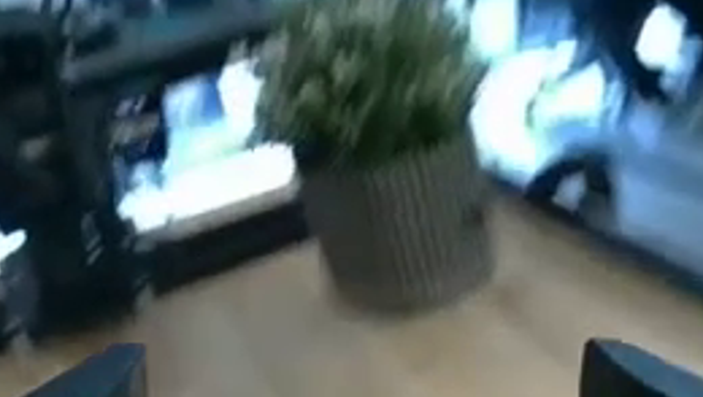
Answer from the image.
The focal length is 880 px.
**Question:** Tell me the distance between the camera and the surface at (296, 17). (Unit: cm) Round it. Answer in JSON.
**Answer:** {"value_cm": 58}

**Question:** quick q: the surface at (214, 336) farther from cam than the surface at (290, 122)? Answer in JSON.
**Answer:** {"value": true}

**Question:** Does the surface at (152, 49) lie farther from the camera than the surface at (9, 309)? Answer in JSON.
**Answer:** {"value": true}

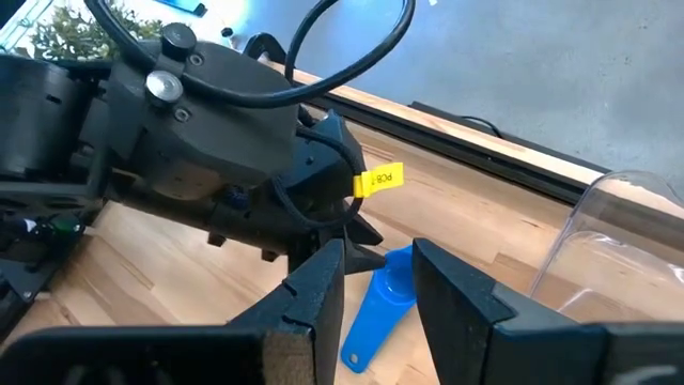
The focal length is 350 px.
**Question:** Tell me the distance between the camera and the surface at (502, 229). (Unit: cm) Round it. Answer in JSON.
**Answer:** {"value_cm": 34}

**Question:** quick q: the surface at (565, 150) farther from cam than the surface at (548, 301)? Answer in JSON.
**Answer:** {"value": true}

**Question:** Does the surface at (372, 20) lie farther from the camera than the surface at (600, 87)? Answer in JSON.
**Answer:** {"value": true}

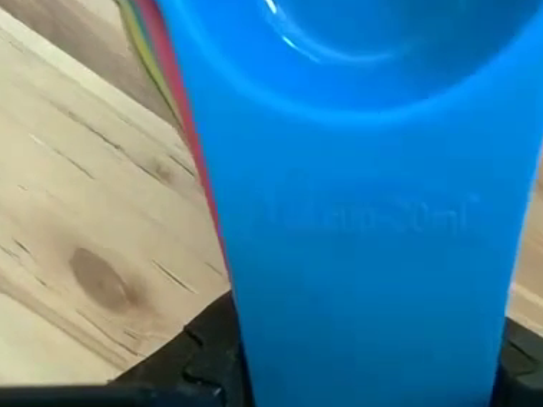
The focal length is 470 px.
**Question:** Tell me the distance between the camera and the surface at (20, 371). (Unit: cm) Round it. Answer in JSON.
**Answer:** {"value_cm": 20}

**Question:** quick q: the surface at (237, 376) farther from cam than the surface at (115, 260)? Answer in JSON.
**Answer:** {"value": false}

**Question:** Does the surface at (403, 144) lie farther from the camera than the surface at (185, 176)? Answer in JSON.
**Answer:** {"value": false}

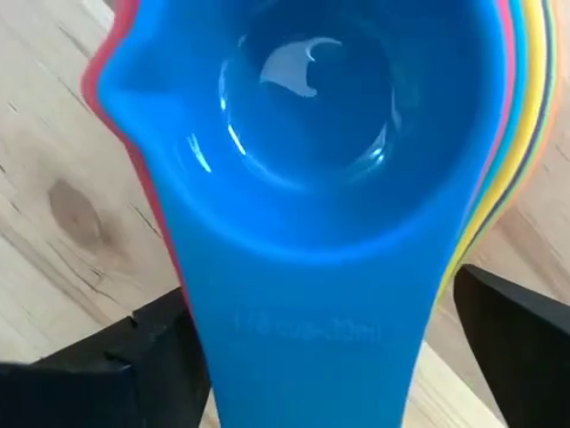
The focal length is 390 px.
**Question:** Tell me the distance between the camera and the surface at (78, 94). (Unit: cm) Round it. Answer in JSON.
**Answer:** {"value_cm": 14}

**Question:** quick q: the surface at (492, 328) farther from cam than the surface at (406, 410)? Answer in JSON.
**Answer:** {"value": false}

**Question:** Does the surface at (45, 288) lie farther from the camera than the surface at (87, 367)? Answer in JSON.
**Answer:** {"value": true}

